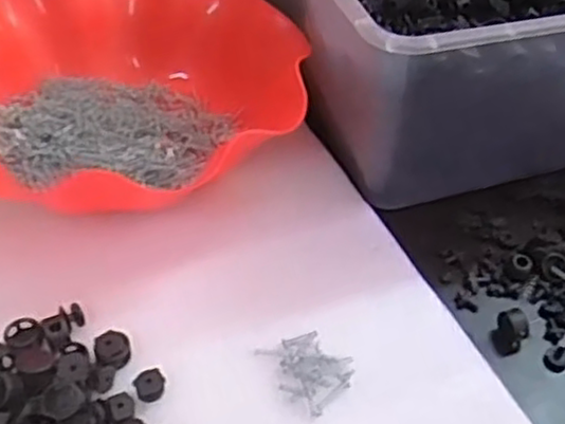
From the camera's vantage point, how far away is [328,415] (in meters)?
0.36

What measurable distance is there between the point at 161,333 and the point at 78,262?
0.07m

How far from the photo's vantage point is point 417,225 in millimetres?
448

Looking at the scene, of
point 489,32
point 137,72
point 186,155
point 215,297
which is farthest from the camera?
point 137,72

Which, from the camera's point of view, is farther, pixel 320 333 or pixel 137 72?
pixel 137 72

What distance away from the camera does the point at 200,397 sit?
0.36m

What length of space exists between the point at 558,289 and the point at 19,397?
0.28m

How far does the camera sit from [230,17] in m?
0.50

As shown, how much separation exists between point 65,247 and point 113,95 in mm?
133

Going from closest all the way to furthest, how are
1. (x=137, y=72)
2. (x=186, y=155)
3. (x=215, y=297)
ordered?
(x=215, y=297)
(x=186, y=155)
(x=137, y=72)

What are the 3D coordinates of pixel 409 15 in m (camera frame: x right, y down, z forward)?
(0.085, -0.131, 0.486)

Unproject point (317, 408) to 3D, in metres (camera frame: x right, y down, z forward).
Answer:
(0.017, 0.092, 0.359)

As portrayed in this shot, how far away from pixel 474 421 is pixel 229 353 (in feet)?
0.40

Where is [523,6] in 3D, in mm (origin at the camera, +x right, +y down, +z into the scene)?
(168, -144, 505)

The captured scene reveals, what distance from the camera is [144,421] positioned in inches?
13.96

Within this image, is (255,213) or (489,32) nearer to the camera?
(489,32)

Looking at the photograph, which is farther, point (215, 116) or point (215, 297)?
point (215, 116)

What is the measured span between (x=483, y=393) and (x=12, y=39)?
1.209 feet

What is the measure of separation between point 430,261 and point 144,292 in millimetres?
162

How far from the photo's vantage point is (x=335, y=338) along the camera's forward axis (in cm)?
38.4

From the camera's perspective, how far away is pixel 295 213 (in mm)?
436

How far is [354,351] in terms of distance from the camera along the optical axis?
1.244 feet

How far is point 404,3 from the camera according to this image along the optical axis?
490 millimetres
